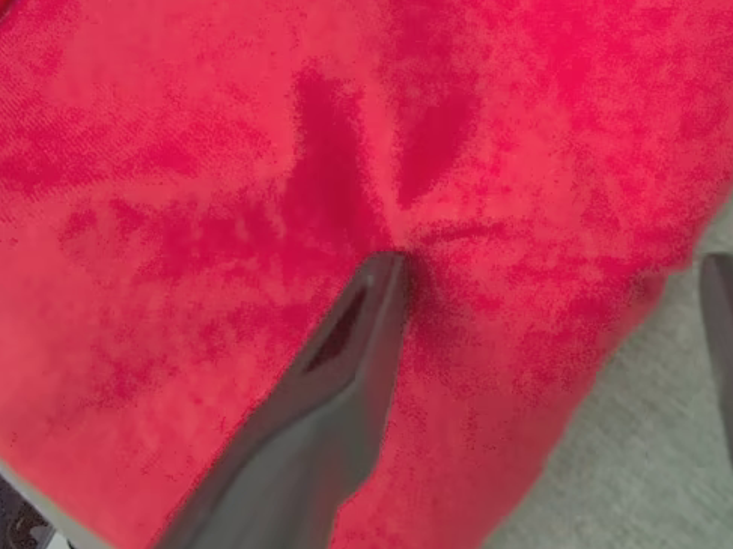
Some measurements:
* **the spot at pixel 74,331 camera distance:** 15.9 centimeters
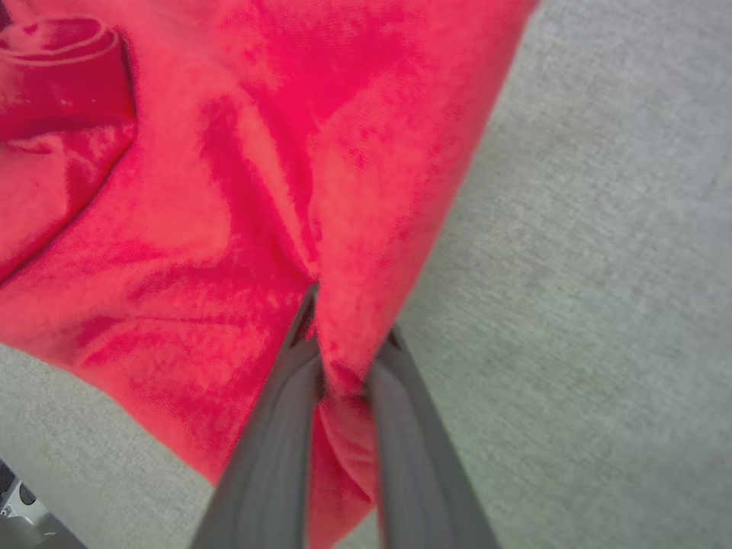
* **the spot at pixel 447,301 camera distance:** 12.5 centimeters
